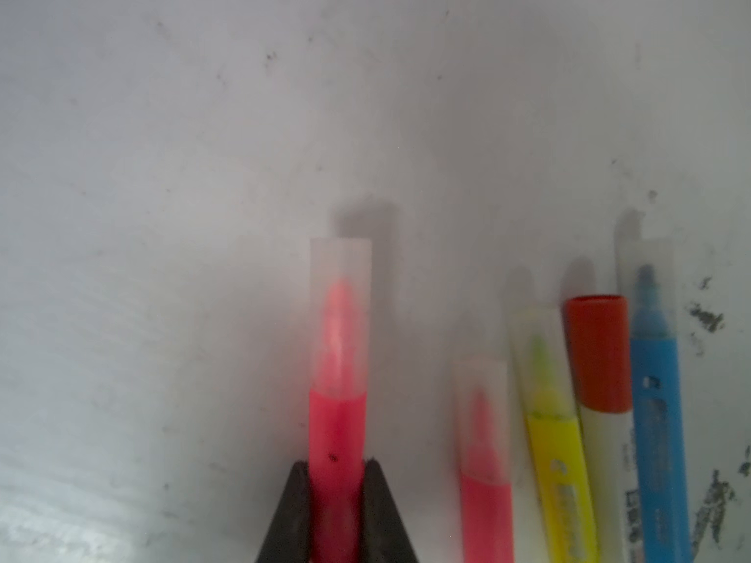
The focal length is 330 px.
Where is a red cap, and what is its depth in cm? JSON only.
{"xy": [598, 356], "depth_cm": 11.7}
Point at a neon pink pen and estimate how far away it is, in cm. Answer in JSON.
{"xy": [336, 432], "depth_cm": 7.9}
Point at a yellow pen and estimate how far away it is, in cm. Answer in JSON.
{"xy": [564, 483], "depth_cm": 11.4}
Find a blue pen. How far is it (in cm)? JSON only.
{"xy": [661, 458], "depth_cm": 12.9}
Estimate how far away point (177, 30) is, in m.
0.082
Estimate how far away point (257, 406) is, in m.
0.093
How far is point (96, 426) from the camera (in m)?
0.080
